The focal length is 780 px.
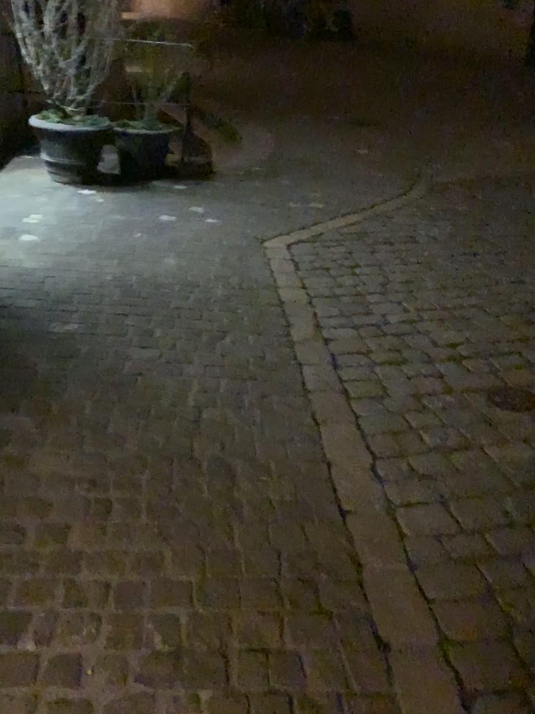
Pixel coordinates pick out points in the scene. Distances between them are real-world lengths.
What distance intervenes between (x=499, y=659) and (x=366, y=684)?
32 cm

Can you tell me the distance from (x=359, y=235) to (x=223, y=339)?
1.84m

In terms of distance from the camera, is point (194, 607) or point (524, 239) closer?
point (194, 607)

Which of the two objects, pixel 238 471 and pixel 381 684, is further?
pixel 238 471

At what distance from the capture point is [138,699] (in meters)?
1.60

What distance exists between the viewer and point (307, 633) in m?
1.81

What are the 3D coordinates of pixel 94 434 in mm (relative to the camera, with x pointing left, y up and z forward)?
(544, -244, 2470)

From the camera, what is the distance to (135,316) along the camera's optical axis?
335 centimetres

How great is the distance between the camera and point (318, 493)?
2.31 meters

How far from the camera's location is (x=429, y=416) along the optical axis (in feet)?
9.07

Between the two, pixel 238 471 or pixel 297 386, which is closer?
pixel 238 471

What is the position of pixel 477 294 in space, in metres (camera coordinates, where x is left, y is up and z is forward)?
(-1.05, 0.31, 3.90)

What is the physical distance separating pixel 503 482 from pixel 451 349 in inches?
38.5

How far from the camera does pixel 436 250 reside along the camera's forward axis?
4.54m

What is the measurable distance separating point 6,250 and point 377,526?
265cm

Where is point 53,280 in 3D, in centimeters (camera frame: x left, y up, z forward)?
(100, 36, 366)

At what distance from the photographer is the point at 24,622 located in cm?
175

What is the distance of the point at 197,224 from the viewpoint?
4.78 m

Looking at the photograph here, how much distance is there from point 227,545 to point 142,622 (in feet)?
1.12

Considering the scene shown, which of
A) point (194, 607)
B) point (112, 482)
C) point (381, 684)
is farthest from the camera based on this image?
point (112, 482)

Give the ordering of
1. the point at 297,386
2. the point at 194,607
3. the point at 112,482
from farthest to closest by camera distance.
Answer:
the point at 297,386
the point at 112,482
the point at 194,607

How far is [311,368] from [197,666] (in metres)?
1.53

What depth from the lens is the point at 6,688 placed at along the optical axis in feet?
5.22
